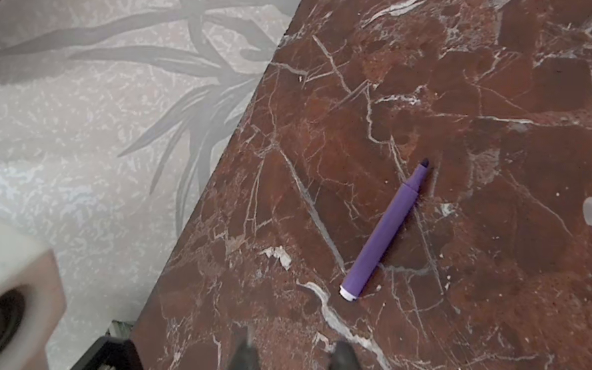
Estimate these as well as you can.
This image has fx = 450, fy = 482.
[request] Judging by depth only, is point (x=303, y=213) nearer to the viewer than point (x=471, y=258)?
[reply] no
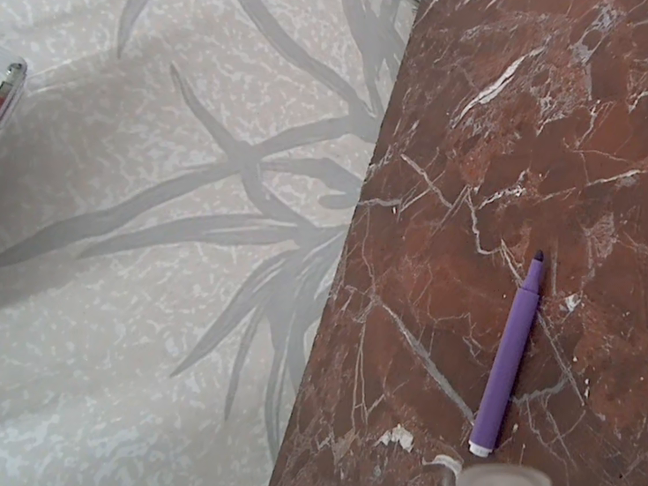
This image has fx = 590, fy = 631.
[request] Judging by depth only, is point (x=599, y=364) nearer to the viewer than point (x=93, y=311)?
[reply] yes
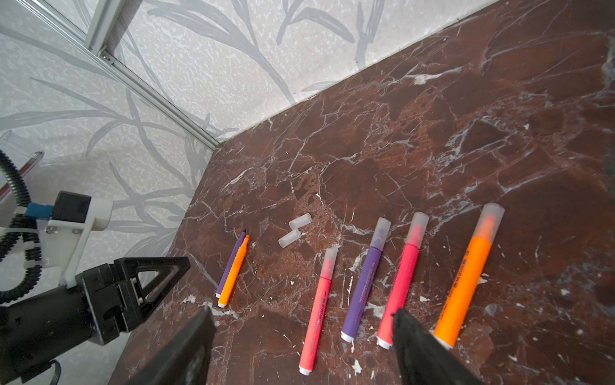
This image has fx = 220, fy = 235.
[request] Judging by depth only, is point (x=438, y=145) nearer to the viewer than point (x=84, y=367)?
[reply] yes
